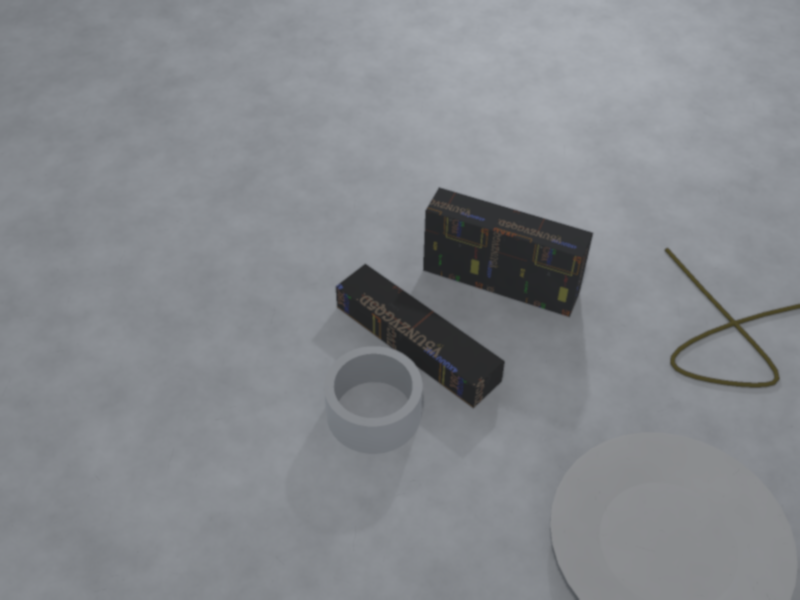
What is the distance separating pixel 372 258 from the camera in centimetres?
110.7

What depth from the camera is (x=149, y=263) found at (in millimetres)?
1099

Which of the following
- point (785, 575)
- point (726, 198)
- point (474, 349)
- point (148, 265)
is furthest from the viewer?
point (726, 198)

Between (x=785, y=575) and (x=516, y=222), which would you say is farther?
(x=516, y=222)

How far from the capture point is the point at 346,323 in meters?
1.045

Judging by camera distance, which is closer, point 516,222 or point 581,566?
point 581,566

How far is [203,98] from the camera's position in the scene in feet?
4.246

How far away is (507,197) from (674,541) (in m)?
0.468

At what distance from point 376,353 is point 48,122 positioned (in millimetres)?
597

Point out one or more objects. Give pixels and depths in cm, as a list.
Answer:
- box (420,335): 98.8 cm

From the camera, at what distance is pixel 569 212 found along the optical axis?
3.802 ft

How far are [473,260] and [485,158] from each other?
0.723 feet

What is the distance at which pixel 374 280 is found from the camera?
1.037 meters

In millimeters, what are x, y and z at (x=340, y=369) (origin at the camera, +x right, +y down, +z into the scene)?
(-58, 68, 948)

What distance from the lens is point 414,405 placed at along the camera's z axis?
0.919 metres

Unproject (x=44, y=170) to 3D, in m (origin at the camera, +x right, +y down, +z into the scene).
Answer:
(-0.438, -0.160, 1.199)

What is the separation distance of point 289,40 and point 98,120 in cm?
29.6

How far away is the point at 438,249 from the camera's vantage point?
1.059 m
